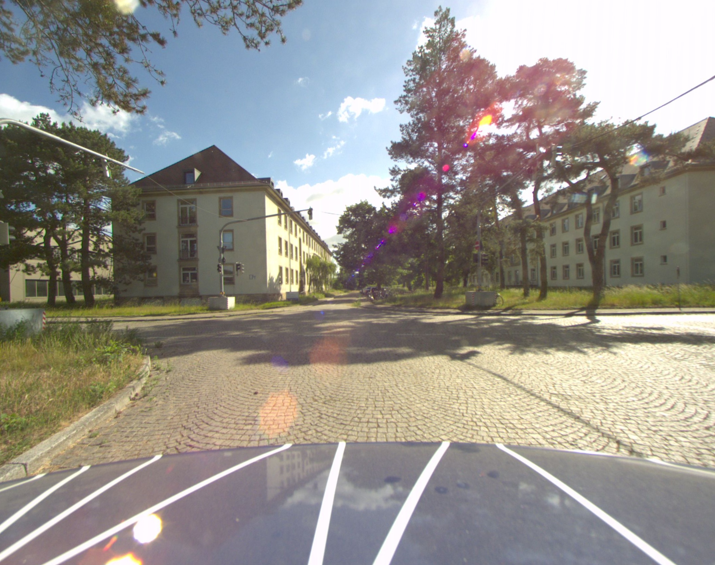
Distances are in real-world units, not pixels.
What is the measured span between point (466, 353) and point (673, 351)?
5.05 metres

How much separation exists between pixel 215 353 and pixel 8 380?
373 cm

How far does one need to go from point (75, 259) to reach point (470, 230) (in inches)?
1235

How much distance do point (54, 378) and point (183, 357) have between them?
9.50 feet

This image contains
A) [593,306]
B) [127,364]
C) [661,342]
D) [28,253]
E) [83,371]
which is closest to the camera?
[83,371]

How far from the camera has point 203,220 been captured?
31.1m

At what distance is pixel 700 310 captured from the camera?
55.9 feet

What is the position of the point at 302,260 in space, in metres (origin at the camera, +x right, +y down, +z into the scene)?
(-9.04, -3.54, 48.82)

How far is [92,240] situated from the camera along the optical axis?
27081 mm

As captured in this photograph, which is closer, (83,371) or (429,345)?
(83,371)

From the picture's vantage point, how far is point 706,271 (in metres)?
30.2

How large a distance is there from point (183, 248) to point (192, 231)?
3.15m

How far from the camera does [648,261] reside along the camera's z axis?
113ft

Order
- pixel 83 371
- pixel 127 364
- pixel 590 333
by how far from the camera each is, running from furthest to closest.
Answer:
1. pixel 590 333
2. pixel 127 364
3. pixel 83 371

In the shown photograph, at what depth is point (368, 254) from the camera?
37.2 m

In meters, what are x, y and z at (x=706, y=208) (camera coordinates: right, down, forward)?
(32.15, -6.84, 30.28)

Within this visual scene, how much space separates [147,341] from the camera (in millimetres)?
9640

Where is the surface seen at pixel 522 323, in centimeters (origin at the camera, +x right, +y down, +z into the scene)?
(684, 171, 1316)

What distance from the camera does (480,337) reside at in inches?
387

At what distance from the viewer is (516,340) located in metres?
9.37

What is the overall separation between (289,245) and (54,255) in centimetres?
2280

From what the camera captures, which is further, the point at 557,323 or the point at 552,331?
the point at 557,323

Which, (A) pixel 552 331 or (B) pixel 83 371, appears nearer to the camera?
(B) pixel 83 371
